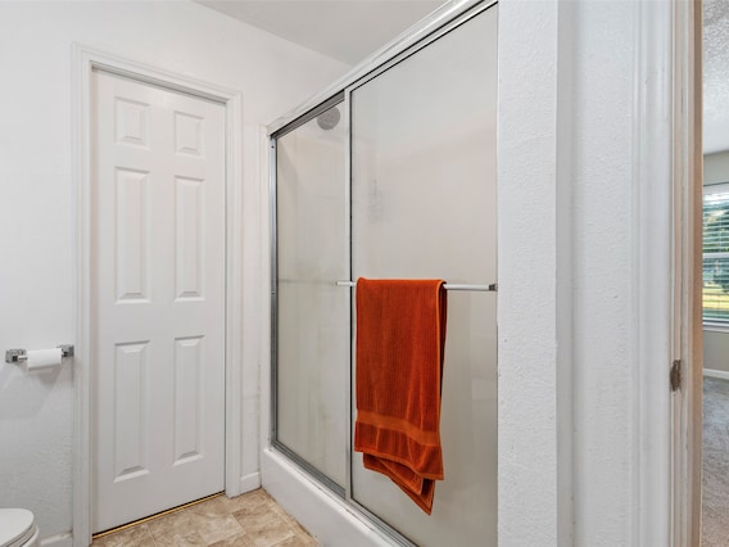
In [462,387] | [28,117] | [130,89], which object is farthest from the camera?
[130,89]

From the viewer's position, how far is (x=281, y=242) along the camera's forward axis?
201 centimetres

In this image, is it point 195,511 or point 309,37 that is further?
point 309,37

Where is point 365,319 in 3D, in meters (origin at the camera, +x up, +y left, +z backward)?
(-0.15, 0.00, -1.34)

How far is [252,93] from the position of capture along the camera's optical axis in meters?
2.03

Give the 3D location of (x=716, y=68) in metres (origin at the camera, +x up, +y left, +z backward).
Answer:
(1.25, -2.14, -2.51)

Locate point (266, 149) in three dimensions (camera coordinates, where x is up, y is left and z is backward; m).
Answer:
(0.65, 0.52, -2.05)

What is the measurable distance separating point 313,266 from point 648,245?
1.34 m

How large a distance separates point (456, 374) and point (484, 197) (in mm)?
522

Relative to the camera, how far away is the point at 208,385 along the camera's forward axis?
191 centimetres

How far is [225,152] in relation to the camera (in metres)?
1.97

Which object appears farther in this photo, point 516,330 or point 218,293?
point 218,293

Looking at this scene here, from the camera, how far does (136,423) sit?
1.72 meters

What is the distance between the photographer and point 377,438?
1.29 metres

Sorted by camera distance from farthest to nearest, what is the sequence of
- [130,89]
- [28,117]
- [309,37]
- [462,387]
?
[309,37] > [130,89] > [28,117] > [462,387]

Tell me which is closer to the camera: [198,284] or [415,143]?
[415,143]

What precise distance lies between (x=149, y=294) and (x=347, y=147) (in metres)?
1.10

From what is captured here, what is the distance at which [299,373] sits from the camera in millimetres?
1895

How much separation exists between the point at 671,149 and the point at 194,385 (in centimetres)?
194

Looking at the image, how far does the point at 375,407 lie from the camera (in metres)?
1.30

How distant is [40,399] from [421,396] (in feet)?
4.74

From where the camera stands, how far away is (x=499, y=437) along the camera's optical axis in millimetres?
817

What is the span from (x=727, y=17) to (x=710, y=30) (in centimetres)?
13
